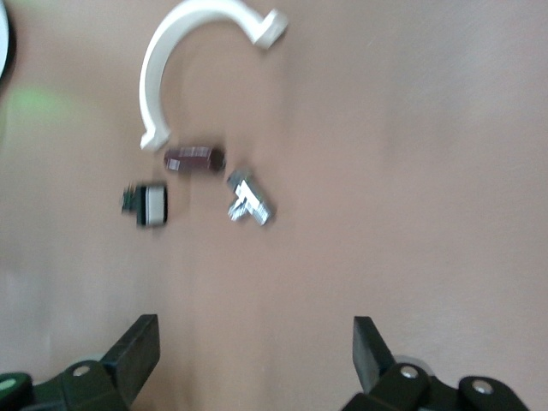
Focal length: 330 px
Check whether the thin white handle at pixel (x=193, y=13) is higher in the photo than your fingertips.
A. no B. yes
B. yes

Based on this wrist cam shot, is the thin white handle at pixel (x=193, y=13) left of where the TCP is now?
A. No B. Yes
B. Yes

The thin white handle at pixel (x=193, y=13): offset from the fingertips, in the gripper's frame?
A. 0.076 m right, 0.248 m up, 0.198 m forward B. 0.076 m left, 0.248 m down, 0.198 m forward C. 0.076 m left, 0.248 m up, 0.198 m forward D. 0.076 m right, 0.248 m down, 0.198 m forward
C. 0.076 m left, 0.248 m up, 0.198 m forward

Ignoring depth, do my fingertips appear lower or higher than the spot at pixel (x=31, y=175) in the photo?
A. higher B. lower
B. lower

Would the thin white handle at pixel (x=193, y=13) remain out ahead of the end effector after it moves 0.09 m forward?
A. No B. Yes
B. Yes

